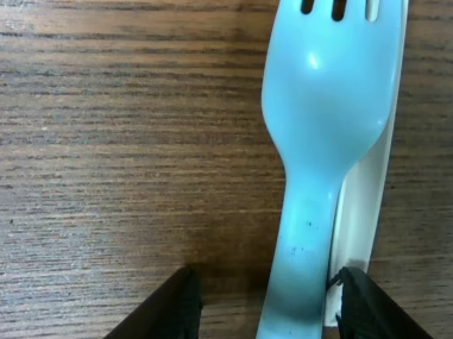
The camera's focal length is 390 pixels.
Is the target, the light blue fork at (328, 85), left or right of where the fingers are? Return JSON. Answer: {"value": "right"}
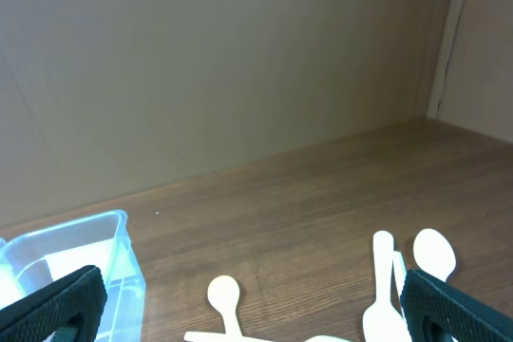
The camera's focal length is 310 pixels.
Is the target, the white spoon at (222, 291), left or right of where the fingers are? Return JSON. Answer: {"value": "left"}
